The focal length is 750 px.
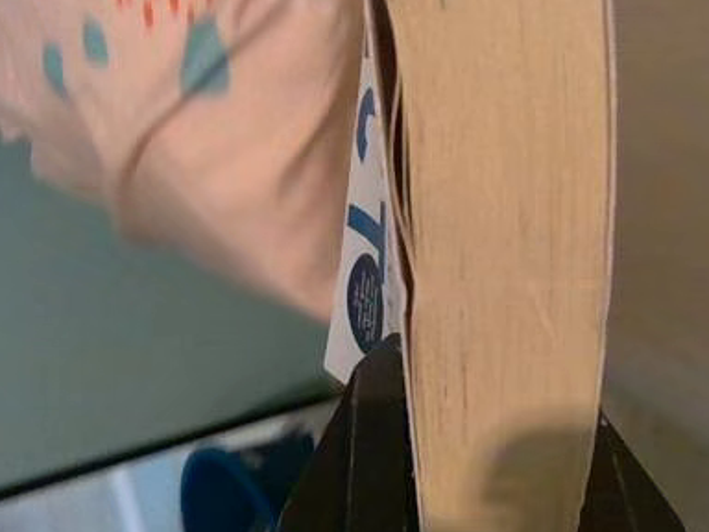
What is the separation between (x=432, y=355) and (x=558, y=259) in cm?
1.3

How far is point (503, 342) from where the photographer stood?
62mm

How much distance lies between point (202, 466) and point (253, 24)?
819 millimetres

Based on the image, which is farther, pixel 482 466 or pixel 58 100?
pixel 58 100

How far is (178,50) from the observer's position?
315 mm

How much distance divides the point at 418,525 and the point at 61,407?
2.908 ft

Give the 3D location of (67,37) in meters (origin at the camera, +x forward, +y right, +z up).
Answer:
(0.346, -0.131, 0.104)

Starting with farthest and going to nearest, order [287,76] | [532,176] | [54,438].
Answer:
1. [54,438]
2. [287,76]
3. [532,176]

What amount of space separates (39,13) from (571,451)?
0.362 meters

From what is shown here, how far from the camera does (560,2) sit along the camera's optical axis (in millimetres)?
59

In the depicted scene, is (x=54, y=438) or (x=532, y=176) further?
(x=54, y=438)

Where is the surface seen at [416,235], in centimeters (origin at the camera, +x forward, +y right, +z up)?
(6.1, 0.5, 0.3)

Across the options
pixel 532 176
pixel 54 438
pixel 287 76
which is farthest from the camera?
pixel 54 438

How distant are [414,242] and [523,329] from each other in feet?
0.038

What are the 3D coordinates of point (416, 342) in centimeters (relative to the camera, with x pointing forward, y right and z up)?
(6.2, 0.5, -0.6)

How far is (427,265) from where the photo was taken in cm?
6.1

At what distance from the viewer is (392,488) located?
7.0 cm

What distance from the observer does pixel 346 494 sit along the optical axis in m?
0.071

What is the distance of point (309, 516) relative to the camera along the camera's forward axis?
6.9 centimetres

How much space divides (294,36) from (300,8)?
1.1 cm

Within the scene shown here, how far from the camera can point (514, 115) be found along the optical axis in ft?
0.195

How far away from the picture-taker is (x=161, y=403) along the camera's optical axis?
94.5cm
